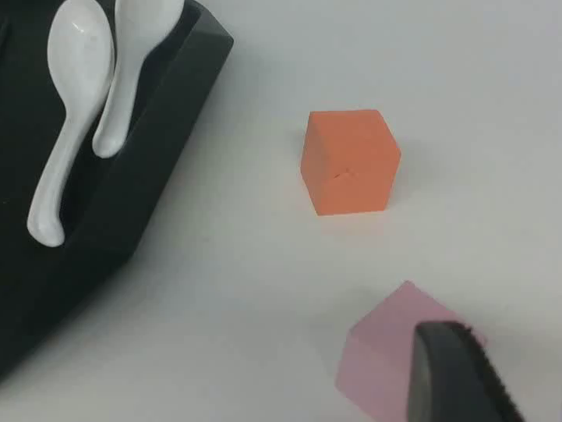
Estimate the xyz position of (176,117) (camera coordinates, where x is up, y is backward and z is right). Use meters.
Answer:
(0.044, -0.326, -0.049)

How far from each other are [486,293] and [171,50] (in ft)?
0.680

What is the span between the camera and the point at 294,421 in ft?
0.804

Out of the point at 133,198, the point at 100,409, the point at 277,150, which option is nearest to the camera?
the point at 100,409

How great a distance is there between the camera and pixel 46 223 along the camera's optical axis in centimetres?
27.6

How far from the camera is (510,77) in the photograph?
0.421 m

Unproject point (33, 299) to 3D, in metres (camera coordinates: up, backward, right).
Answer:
(-0.034, -0.264, -0.095)

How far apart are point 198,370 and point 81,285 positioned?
5.3 centimetres

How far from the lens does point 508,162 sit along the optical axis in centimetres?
36.2

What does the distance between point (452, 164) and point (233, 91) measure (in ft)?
0.398

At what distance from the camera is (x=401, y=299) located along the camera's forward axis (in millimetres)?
253

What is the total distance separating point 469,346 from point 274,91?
29.8 cm

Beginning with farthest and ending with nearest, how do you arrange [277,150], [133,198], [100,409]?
[277,150]
[133,198]
[100,409]

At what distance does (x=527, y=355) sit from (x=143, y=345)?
0.472 feet

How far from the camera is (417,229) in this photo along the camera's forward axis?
0.320 metres

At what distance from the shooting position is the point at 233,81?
393mm

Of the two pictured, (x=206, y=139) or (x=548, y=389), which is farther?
(x=206, y=139)

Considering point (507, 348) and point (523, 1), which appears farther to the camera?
point (523, 1)

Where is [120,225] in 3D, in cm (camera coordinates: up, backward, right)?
(-0.6, -27.8, -6.4)

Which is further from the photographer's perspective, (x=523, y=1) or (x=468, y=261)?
(x=523, y=1)

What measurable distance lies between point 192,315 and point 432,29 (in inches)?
10.72

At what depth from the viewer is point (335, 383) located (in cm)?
25.8

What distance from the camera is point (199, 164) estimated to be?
338mm
